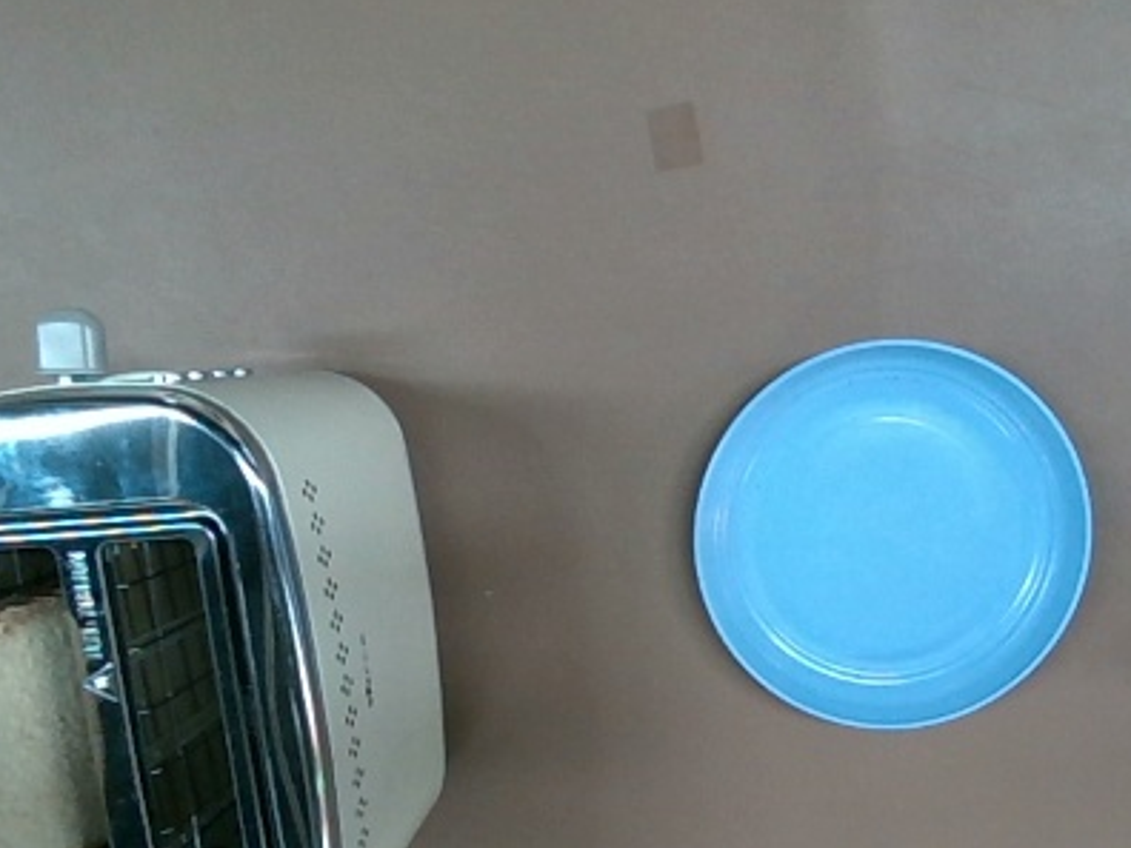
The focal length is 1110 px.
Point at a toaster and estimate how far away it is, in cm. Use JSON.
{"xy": [221, 518], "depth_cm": 39.5}
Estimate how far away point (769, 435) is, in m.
0.555
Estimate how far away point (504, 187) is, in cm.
54.8
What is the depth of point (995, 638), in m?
0.574
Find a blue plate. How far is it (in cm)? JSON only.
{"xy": [892, 523], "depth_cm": 56.8}
